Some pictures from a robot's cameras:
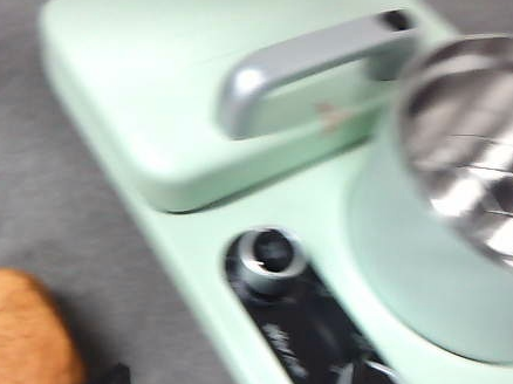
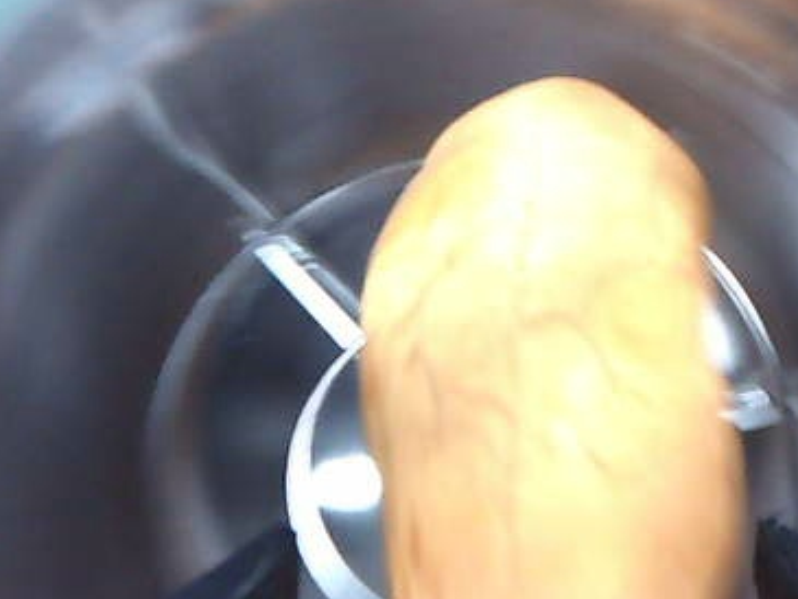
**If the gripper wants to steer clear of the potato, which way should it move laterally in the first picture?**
right

